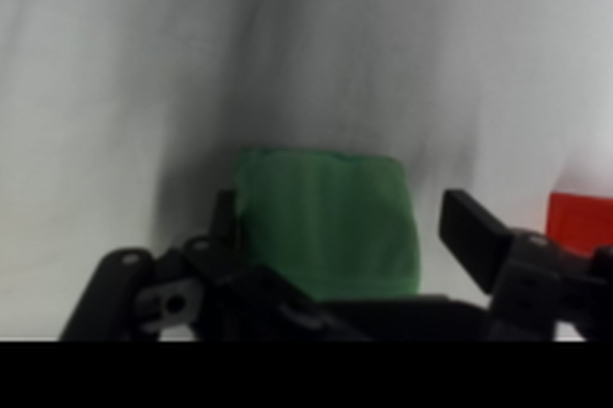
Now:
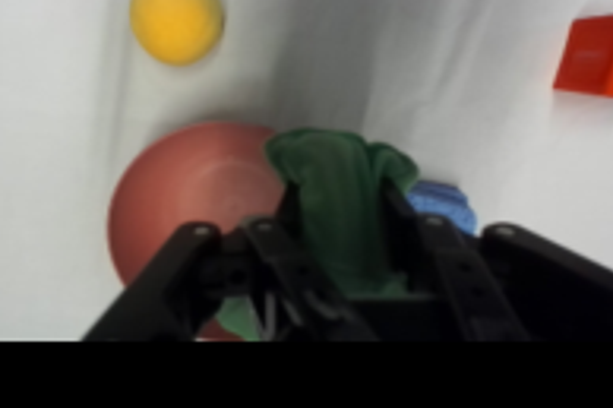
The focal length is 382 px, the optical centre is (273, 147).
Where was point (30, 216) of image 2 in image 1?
out of view
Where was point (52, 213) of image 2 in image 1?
out of view
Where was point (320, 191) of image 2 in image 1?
moved
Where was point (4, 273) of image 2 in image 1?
out of view
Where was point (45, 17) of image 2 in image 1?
out of view
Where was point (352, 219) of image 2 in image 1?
moved
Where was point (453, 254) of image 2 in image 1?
on the gripper
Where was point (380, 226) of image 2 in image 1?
moved
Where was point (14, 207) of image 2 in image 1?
out of view
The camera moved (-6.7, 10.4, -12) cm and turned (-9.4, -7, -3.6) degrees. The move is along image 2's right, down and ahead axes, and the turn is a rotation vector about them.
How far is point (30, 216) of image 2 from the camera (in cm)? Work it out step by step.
In image 1: out of view, so can't triangulate
Estimated depth ≈ 34.0 cm
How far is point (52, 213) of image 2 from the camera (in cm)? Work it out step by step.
In image 1: out of view, so can't triangulate
Estimated depth ≈ 33.9 cm
